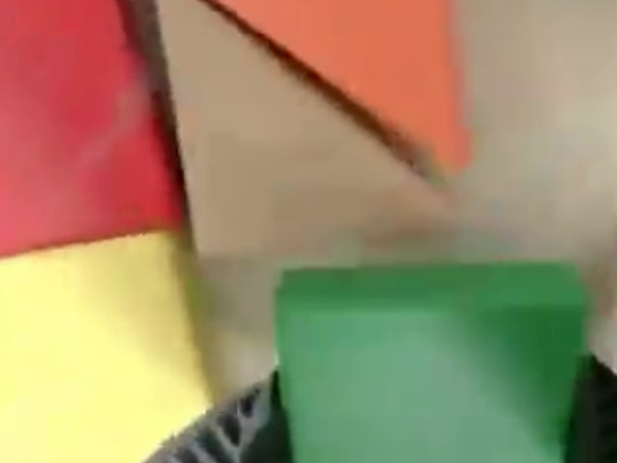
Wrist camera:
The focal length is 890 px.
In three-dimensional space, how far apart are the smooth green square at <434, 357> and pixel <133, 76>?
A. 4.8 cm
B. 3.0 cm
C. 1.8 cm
A
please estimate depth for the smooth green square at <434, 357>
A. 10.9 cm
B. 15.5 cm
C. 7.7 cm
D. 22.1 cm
A
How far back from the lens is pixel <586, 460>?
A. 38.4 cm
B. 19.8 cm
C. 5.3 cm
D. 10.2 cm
D
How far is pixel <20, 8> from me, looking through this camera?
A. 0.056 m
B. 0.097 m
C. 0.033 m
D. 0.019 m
B
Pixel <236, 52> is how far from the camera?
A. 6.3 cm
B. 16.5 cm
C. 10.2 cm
C
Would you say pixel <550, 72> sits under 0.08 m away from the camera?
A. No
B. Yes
A
